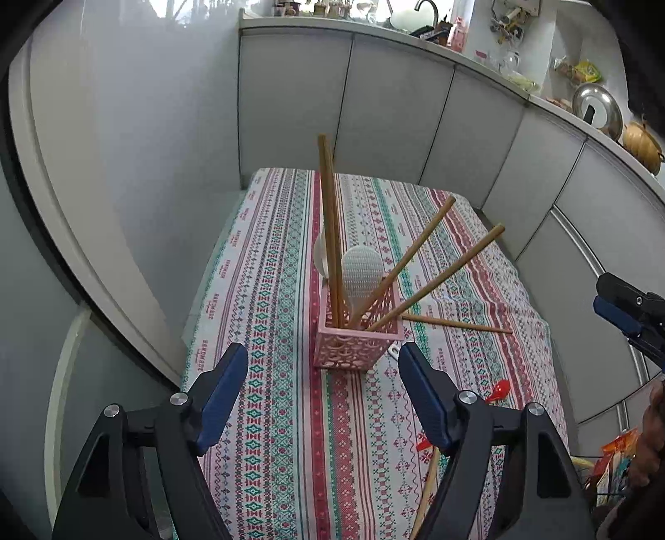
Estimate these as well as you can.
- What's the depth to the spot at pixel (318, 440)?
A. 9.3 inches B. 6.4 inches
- A
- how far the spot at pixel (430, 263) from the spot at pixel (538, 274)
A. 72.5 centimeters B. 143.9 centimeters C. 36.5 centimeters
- A
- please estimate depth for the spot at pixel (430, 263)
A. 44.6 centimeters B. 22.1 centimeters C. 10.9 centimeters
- A
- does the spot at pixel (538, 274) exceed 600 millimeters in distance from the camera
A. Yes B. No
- A
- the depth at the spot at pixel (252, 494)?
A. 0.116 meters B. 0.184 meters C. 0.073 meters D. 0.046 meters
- B
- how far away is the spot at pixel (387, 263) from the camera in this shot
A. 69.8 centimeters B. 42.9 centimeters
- B
